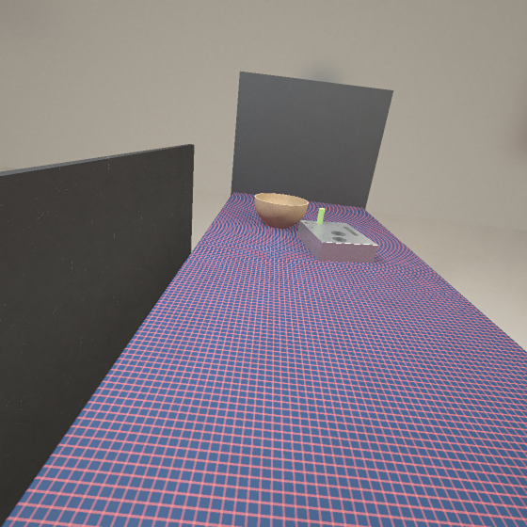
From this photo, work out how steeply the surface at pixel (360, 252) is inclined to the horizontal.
90°
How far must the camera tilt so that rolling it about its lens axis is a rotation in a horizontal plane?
68°
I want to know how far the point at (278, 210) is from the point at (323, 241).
0.207 meters
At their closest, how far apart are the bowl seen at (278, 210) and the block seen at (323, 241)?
0.026 meters
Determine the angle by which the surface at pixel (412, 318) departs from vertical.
90°
